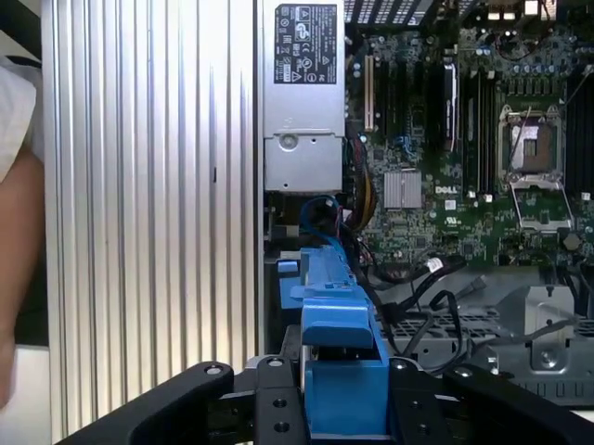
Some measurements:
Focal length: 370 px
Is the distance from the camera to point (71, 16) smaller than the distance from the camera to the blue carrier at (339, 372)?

no

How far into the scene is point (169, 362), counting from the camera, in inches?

about 18.8 in

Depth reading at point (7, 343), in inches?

about 22.2 in

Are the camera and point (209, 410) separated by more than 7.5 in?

no

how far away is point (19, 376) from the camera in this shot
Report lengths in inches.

about 23.1 in

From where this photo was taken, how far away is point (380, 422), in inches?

about 3.9 in

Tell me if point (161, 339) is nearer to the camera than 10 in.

no

